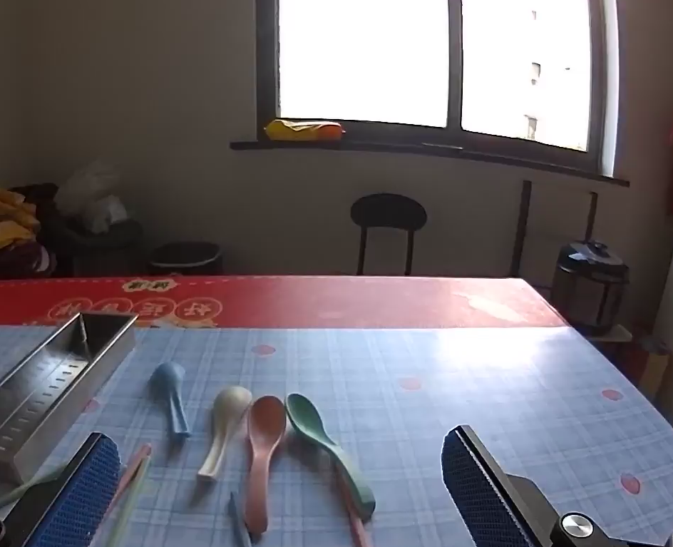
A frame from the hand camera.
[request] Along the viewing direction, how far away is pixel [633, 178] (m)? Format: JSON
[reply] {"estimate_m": 1.54}
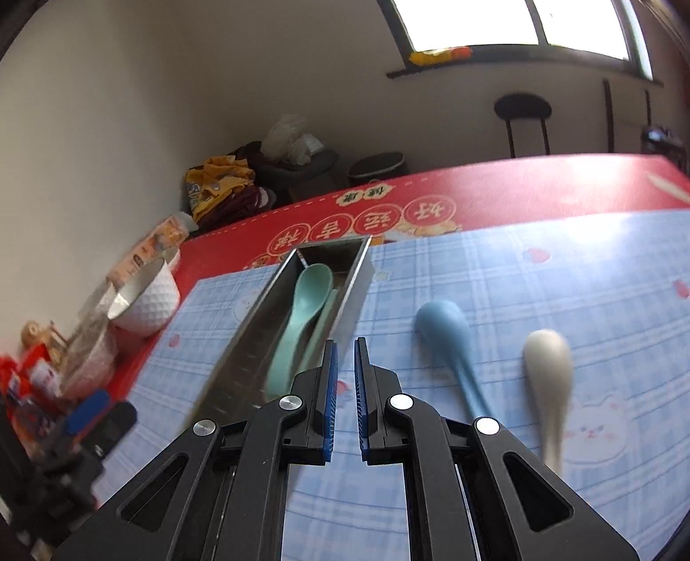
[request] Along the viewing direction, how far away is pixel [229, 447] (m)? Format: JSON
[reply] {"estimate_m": 0.06}
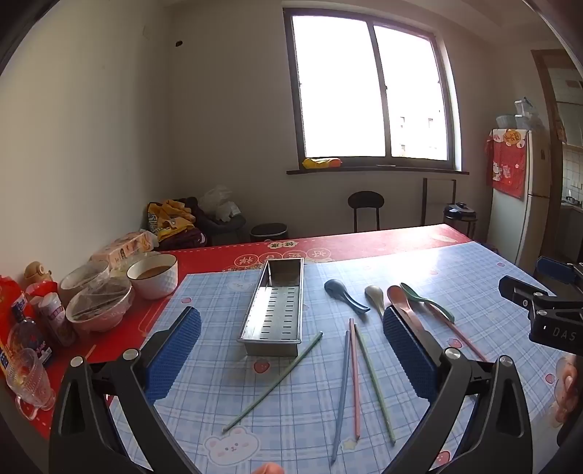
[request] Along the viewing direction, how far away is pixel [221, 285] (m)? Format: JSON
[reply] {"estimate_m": 0.54}
